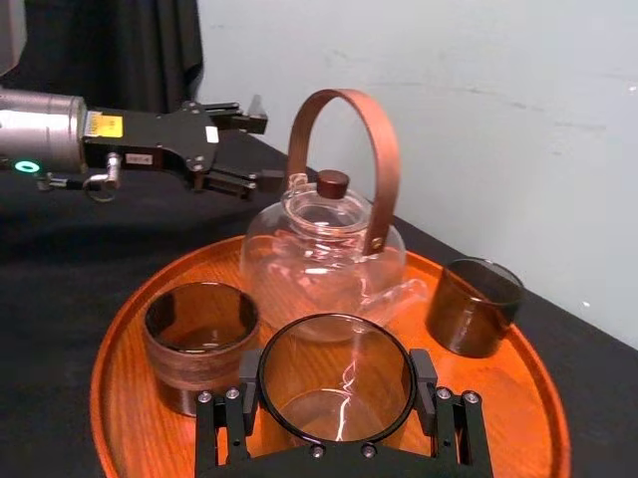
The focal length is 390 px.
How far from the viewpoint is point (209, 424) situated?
144mm

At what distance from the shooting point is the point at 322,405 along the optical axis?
0.654 ft

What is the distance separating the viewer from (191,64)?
0.897 m

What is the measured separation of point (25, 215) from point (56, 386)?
0.914 feet

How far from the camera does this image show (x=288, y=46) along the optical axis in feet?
2.177

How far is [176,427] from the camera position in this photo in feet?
0.790

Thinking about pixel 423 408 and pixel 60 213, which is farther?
pixel 60 213

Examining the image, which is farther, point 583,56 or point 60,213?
point 60,213

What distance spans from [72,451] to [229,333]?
0.116 m

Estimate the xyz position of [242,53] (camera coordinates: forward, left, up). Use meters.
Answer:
(0.773, 0.155, 0.381)

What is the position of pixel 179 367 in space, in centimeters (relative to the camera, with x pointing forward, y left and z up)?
(22.0, 8.0, -6.9)

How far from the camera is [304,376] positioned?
0.199 m

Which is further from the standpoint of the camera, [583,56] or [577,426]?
[583,56]

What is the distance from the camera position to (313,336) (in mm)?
192

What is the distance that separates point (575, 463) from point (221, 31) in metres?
0.897

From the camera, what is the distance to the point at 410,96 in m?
0.505

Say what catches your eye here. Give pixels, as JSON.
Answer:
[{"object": "glass", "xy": [336, 383]}]
